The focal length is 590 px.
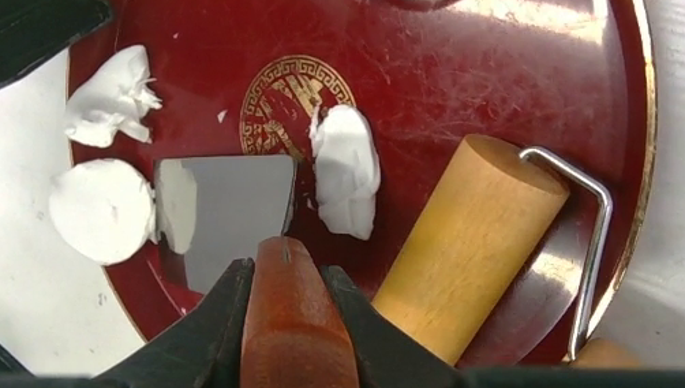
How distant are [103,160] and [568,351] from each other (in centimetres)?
26.7

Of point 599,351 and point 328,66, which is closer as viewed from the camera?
point 599,351

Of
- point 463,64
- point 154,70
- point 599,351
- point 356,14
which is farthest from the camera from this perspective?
point 154,70

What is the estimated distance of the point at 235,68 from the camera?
0.294 meters

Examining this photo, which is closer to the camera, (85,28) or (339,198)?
(339,198)

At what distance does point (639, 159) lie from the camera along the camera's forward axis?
0.189 meters

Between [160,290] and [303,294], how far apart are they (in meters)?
0.260

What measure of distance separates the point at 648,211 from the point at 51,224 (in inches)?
14.74

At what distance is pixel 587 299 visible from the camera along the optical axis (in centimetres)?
19.3

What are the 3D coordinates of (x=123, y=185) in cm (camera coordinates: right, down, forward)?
(-12.6, -0.5, 33.3)

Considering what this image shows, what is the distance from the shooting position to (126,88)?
1.068 feet

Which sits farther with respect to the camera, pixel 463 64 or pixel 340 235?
pixel 340 235

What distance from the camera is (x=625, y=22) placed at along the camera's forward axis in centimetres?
19.4

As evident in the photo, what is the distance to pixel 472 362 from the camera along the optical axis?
0.760 feet

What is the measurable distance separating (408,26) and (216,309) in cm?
16.9

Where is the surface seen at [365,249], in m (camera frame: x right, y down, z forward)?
(0.010, 0.025, 0.266)

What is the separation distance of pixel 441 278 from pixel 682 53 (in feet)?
0.350

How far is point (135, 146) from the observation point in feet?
1.119

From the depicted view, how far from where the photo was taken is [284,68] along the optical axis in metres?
0.277

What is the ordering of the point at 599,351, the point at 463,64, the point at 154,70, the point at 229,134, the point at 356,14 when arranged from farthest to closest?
1. the point at 154,70
2. the point at 229,134
3. the point at 356,14
4. the point at 463,64
5. the point at 599,351

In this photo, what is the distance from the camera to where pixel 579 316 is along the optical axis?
0.193 m

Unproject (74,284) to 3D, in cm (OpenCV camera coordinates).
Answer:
(-19.0, 6.4, 40.6)

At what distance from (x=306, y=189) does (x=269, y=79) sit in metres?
0.056
